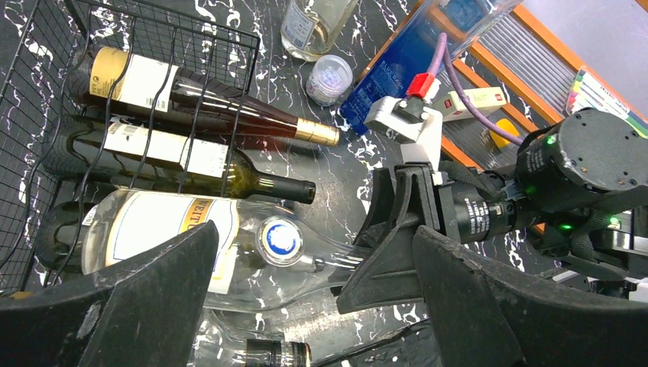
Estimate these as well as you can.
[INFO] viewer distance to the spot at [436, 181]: 23.9 centimeters
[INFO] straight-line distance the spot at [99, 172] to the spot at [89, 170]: 1.0 centimeters
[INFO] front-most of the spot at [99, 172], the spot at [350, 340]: The spot at [99, 172]
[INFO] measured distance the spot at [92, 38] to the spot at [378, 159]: 44.2 centimeters
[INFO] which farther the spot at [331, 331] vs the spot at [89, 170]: The spot at [331, 331]
